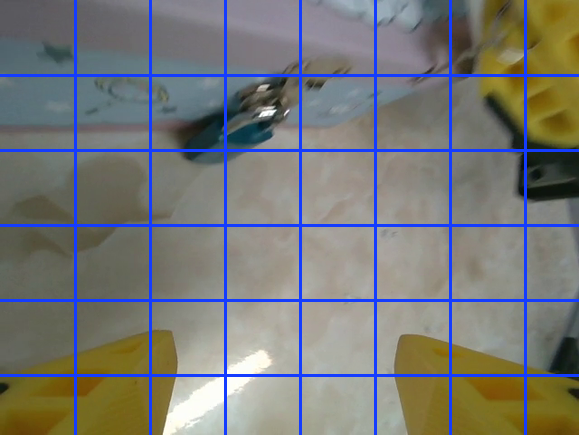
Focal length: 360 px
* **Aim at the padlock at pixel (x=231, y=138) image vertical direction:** up
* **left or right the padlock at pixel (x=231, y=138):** left
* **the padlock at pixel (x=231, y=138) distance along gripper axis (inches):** 2.0
